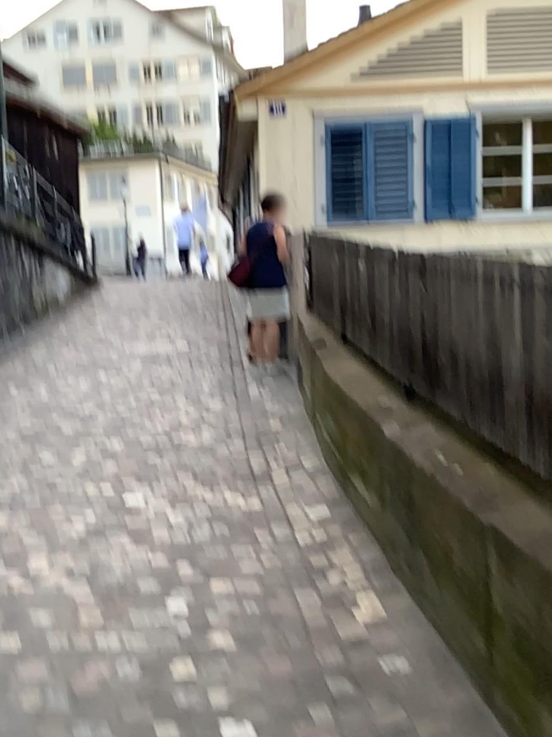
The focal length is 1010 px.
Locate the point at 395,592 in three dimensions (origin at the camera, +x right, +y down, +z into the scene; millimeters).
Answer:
(438, 826, 3803)

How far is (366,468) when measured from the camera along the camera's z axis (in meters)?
4.44

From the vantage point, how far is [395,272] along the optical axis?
4.25 metres

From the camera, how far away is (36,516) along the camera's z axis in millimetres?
4702

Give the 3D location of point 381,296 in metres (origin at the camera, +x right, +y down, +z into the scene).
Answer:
(0.47, -0.33, 4.57)

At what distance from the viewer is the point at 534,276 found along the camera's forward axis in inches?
109

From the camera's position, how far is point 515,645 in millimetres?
2647

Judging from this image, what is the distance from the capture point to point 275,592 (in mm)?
3851

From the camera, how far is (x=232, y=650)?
3.37 meters

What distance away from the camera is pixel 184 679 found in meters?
3.16

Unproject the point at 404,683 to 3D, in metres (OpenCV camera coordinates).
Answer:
(0.39, 0.95, 3.13)

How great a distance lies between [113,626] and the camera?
3.51m
